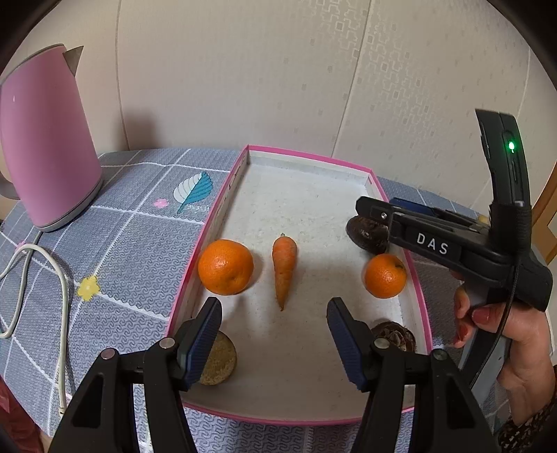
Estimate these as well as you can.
The pink-rimmed white tray at (x=223, y=206) or the carrot at (x=284, y=265), which one's closer? Answer: the carrot
Pixel (x=261, y=211) or the brown fruit at (x=393, y=336), which one's closer? Answer: the brown fruit at (x=393, y=336)
Pixel (x=339, y=359) or pixel (x=177, y=233), which one's closer? Answer: pixel (x=339, y=359)
Pixel (x=332, y=382) or pixel (x=377, y=128), which one's closer? Answer: pixel (x=332, y=382)
